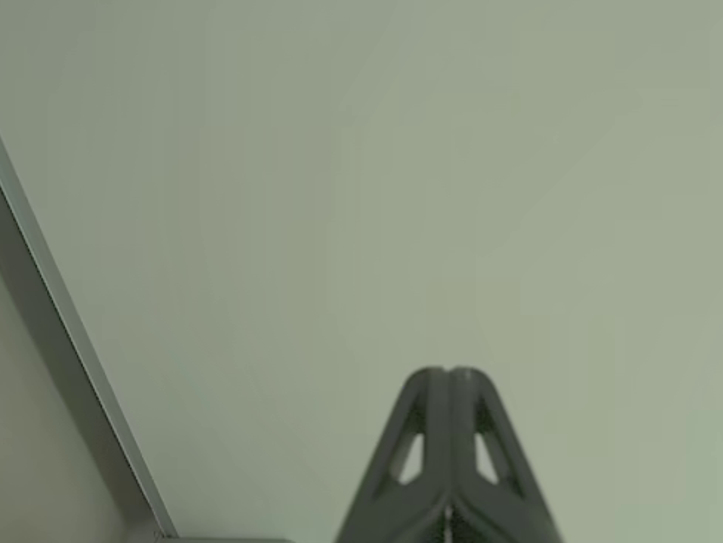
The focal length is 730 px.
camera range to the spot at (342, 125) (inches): 22.6
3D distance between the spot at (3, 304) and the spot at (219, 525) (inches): 13.3
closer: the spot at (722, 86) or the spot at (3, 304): spot at (722, 86)
